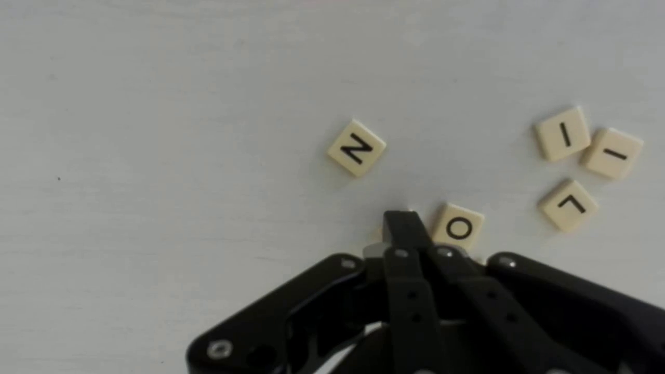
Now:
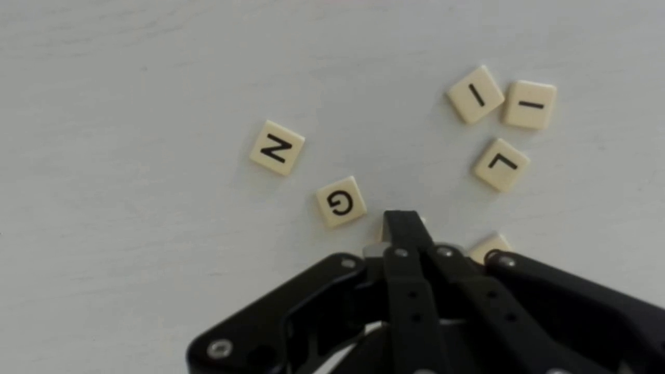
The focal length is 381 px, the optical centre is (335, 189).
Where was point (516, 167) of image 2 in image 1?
[584, 211]
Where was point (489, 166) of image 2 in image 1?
[558, 205]
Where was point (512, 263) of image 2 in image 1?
on the gripper
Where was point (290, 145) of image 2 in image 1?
[370, 148]
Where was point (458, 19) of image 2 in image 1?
[565, 56]
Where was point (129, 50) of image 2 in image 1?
[230, 23]
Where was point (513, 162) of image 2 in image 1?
[582, 206]
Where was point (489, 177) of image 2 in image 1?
[554, 215]
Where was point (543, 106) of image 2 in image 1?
[626, 157]
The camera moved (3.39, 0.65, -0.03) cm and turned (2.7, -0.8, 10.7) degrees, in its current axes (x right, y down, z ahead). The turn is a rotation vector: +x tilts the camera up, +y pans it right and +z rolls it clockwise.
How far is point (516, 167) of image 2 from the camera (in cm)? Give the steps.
Match in image 1: (584, 211)
Lens distortion: small
Corrected for the turn = (584, 211) rotated by (-2.7, 0.8, -10.7) degrees = (593, 182)
Shift in x = 593 - 516 = 77 px
Pixels from centre = 593 - 335 = 258 px
Depth = (focal length · move right - pixels from centre · move ahead) / shift = (381 · 3.39 - 258 · (-0.03)) / 77 = (1291.59 - (-7.74)) / 77 = 1299.33 / 77 = 16.9 cm
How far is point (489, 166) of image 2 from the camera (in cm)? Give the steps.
Match in image 1: (558, 205)
Lens distortion: small
Corrected for the turn = (558, 205) rotated by (-2.7, 0.8, -10.7) degrees = (566, 181)
Shift in x = 566 - 489 = 77 px
Pixels from centre = 566 - 335 = 231 px
Depth = (focal length · move right - pixels from centre · move ahead) / shift = (381 · 3.39 - 231 · (-0.03)) / 77 = (1291.59 - (-6.93)) / 77 = 1298.52 / 77 = 16.9 cm
